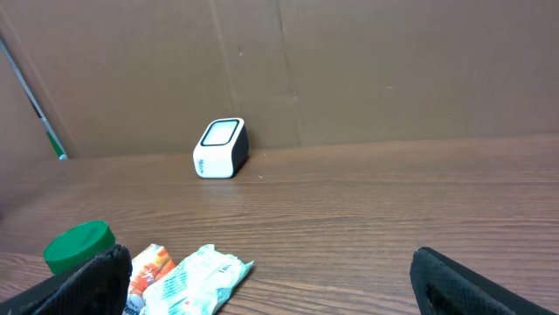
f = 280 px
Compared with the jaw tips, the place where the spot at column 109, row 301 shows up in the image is lower.
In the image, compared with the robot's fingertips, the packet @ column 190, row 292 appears lower.
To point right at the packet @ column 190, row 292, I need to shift 9.2 cm left and 18.2 cm down.
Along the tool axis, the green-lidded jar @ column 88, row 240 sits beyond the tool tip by 17.3 cm.
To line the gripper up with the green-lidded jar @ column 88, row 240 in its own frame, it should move 21.1 cm left and 14.4 cm down.
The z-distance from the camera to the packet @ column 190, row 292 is 29.6 cm.
